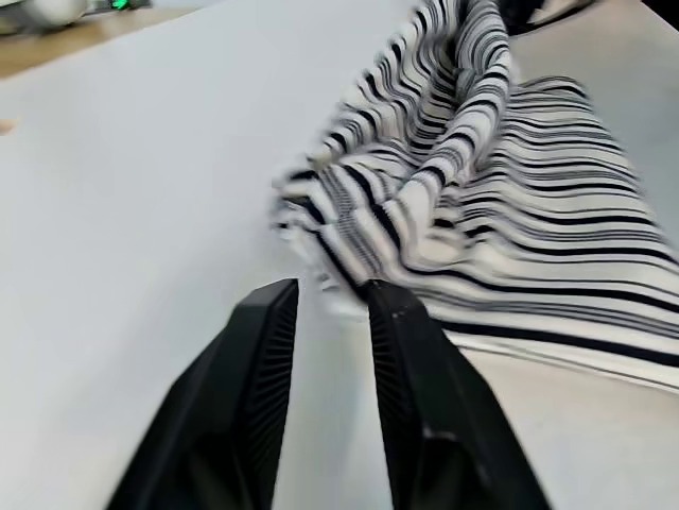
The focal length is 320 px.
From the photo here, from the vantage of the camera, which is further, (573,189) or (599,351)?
(573,189)

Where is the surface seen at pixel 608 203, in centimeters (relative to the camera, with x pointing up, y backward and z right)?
(3.3, -15.2, 12.5)

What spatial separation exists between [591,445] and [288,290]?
0.335 feet

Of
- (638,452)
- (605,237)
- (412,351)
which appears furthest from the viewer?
(605,237)

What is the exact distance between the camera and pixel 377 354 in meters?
0.081

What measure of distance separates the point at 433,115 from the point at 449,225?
101mm

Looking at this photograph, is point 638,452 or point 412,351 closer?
point 412,351

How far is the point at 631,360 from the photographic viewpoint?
106mm

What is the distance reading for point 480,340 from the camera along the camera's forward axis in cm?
11.0

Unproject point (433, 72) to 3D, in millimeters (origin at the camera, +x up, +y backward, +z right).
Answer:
(132, -212, 58)

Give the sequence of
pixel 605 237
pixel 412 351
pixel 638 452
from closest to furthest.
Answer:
pixel 412 351, pixel 638 452, pixel 605 237

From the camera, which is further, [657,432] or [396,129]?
[396,129]

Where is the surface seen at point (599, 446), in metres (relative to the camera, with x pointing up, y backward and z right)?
(-0.053, -0.096, 0.077)

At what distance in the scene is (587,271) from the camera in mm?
127

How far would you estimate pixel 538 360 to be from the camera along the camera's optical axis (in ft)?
0.350

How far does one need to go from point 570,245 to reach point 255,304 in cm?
13.4

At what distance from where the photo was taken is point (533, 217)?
0.483 feet

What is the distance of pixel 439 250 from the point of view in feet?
0.426

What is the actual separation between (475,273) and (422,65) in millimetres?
160

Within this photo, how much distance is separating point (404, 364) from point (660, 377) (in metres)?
0.105

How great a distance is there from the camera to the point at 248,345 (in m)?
0.063

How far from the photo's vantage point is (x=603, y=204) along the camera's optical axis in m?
0.151

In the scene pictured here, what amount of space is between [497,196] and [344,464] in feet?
0.433
